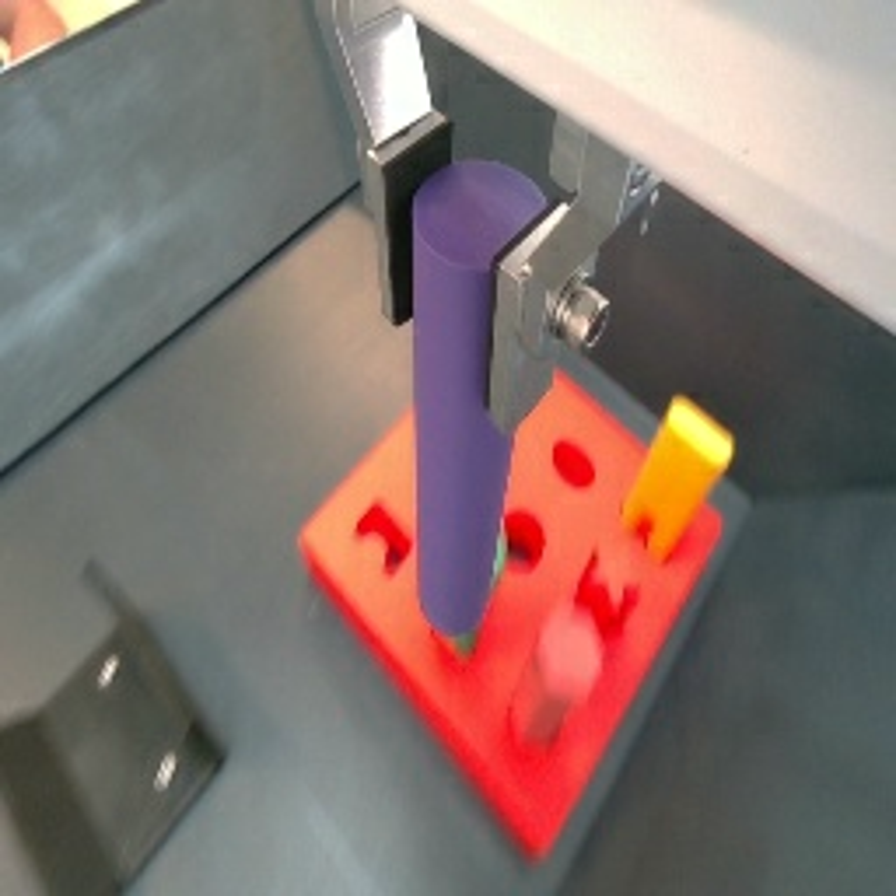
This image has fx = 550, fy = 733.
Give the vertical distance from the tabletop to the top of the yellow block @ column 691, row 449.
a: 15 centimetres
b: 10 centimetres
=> a: 15 centimetres
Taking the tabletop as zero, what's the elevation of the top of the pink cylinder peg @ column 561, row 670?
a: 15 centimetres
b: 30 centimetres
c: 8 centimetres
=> a: 15 centimetres
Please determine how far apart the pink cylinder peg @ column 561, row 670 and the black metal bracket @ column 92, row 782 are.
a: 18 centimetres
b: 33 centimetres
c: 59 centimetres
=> b: 33 centimetres
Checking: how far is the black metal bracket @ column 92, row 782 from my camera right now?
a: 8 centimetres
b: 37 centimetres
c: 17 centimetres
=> b: 37 centimetres
